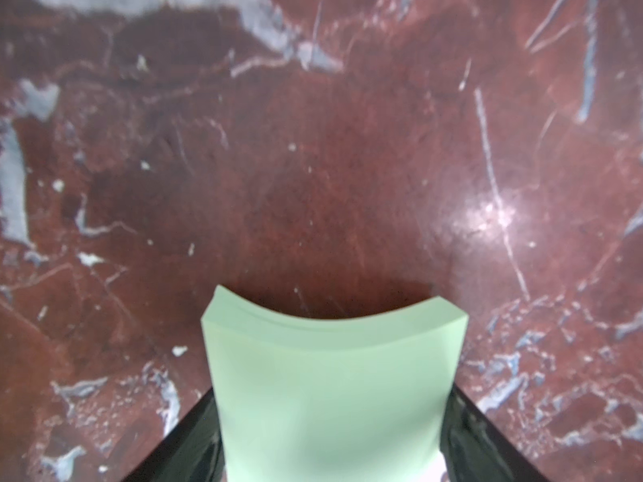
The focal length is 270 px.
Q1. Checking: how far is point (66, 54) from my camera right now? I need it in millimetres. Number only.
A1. 72

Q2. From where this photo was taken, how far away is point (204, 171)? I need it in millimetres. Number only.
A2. 78

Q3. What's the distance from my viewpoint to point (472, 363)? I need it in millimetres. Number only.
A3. 92

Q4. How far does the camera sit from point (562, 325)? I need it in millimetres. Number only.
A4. 85

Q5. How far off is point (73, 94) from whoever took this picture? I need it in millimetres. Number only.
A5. 75

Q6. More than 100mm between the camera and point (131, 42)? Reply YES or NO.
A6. NO

